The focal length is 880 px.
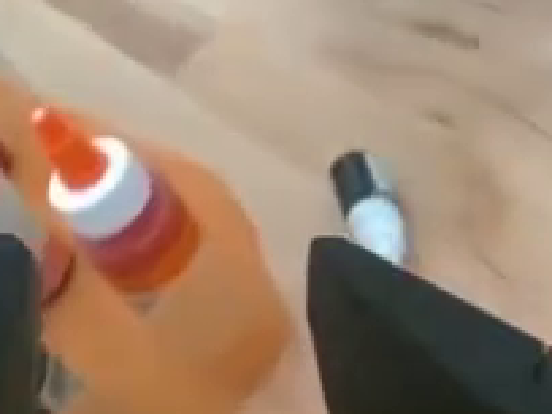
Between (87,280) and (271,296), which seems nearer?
(271,296)

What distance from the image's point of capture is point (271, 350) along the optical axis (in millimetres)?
306

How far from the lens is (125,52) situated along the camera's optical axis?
46.3cm

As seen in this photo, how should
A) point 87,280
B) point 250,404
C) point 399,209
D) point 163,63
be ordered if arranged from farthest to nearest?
point 163,63
point 87,280
point 399,209
point 250,404

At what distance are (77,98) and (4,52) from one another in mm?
98

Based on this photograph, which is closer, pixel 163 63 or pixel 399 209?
pixel 399 209

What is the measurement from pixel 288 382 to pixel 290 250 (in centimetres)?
5.4

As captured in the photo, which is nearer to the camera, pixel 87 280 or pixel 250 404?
pixel 250 404

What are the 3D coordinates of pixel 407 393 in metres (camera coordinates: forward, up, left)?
(0.086, -0.017, -0.011)

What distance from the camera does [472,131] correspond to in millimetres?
338

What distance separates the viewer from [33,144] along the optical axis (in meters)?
0.443

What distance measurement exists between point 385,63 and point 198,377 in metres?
0.161

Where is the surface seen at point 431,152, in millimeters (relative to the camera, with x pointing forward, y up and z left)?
(339, 21, -55)

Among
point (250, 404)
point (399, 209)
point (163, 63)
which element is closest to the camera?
point (250, 404)

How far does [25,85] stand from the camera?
48.4 centimetres

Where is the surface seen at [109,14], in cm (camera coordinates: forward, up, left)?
(49.4, 11.1, 9.6)

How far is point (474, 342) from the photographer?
82mm

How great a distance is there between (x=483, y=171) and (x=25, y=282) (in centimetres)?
25.5

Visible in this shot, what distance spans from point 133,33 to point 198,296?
24.6cm

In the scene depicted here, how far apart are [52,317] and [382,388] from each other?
0.292 metres

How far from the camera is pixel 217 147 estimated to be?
1.273 ft

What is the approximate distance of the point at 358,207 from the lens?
1.026 feet

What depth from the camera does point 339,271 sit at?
100 millimetres
